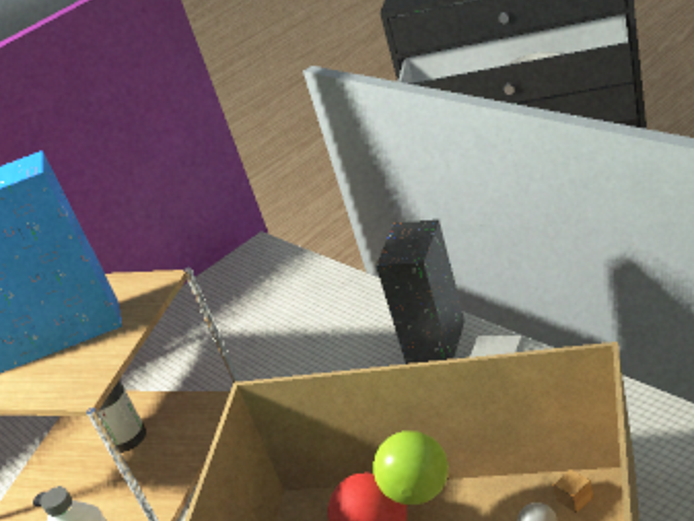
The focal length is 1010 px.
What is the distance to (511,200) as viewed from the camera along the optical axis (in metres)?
1.463

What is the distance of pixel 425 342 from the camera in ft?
4.116

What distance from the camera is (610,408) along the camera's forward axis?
1008 mm

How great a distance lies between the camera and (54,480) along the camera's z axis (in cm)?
127.7

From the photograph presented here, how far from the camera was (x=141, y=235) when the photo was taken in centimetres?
153.7

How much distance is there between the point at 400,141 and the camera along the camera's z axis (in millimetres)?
1588

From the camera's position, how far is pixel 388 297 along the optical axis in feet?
4.027

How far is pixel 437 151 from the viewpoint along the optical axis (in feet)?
5.022

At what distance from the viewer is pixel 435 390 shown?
1030mm

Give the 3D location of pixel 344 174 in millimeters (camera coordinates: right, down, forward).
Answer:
(-4, -149, 1765)
